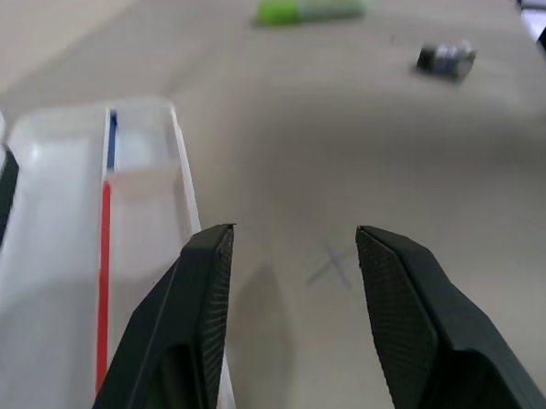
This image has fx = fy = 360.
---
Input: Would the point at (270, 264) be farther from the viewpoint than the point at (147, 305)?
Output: Yes
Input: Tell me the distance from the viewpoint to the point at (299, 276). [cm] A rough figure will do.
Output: It's about 15 cm away.
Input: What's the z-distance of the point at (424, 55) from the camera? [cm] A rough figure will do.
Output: I'd say 27 cm.
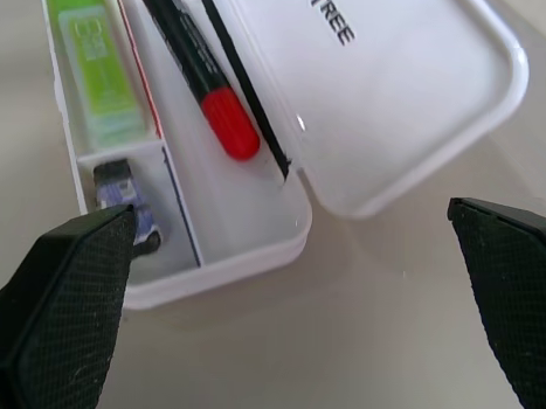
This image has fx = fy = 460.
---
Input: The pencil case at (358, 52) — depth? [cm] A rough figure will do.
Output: 17 cm, roughly.
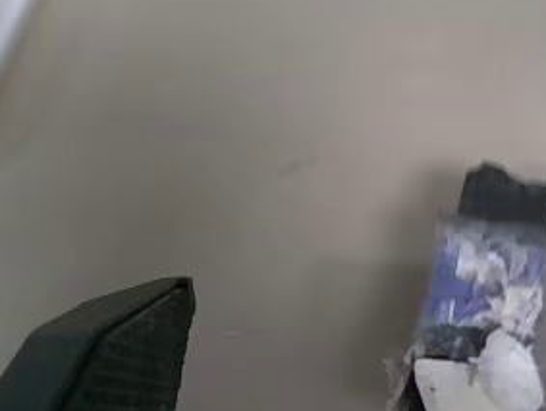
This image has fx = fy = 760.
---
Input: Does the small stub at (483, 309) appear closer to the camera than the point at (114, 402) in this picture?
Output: No
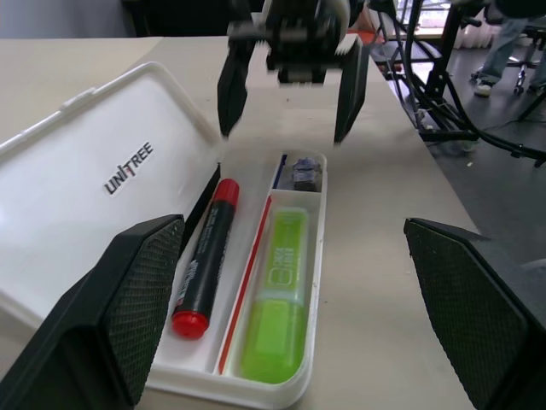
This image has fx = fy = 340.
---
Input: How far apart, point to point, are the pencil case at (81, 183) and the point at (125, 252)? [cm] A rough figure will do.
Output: About 14 cm, straight-line.
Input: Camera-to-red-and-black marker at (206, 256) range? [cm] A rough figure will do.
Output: Around 21 cm.
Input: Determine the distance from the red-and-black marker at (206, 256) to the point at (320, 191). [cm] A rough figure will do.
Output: 11 cm or so.
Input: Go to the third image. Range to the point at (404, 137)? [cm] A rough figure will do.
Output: Close to 14 cm.
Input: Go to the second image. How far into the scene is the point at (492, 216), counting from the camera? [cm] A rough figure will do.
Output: I'd say 9 cm.
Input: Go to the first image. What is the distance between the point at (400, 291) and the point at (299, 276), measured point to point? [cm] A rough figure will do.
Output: Roughly 9 cm in a straight line.
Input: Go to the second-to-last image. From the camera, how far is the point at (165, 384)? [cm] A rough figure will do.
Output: Looks like 9 cm.
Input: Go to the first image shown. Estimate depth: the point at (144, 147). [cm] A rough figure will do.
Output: It's about 20 cm away.
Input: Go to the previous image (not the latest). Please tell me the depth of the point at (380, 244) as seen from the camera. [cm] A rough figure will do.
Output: Maybe 13 cm.
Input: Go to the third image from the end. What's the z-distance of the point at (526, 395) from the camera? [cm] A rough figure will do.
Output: The depth is 8 cm.
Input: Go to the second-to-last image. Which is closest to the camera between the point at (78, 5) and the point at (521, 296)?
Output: The point at (521, 296) sits closer.
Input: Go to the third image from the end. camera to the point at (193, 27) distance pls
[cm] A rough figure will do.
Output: It's about 24 cm away.
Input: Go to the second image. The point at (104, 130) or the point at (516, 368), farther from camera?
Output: I think the point at (104, 130).
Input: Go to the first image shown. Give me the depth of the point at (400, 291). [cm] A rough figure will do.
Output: Looks like 7 cm.
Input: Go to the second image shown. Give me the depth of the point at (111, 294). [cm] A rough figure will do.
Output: 9 cm or so.
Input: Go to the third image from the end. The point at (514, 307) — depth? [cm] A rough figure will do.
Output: It's 8 cm away.
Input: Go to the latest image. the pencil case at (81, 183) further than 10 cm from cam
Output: Yes
